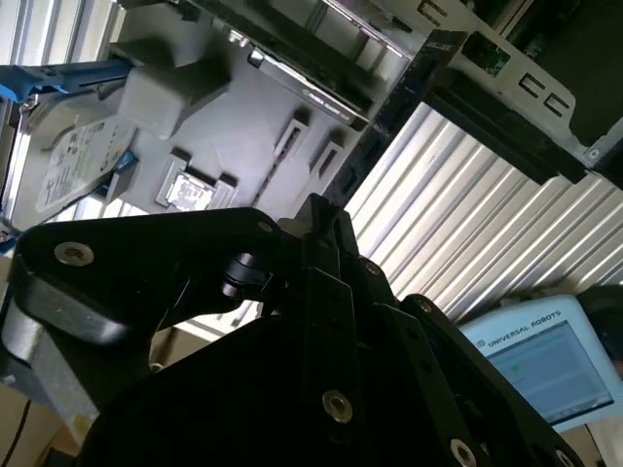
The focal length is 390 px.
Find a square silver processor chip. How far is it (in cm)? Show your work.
Position in the image: (189, 194)
Opposite edges: (171, 185), (208, 204)
Size in the image = √((208 - 171)² + (204 - 185)²) = 42 px
Physical size ≈ 3.7 cm
Depth = focal length × physical size / size in the image = 390 × 3.7 / 42 = 34.4 cm
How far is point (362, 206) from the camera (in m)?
0.38
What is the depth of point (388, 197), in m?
0.37
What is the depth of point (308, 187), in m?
0.36
